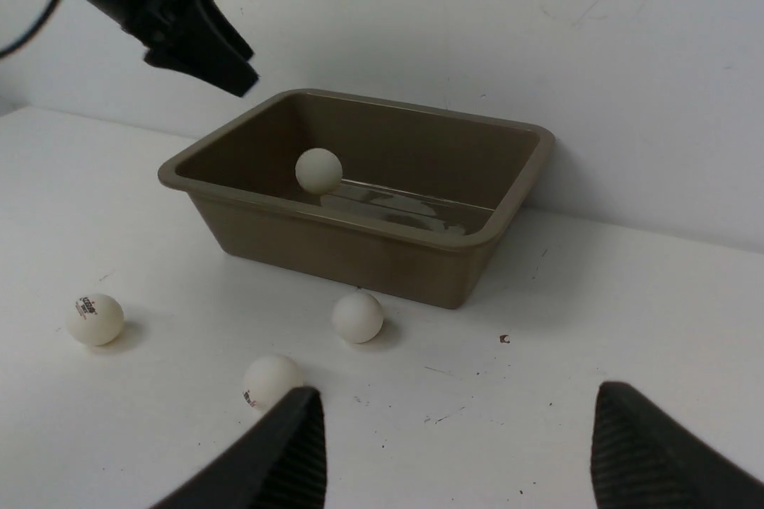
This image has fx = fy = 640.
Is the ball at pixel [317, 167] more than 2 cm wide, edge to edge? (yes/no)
yes
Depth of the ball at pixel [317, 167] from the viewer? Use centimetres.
63.1 cm
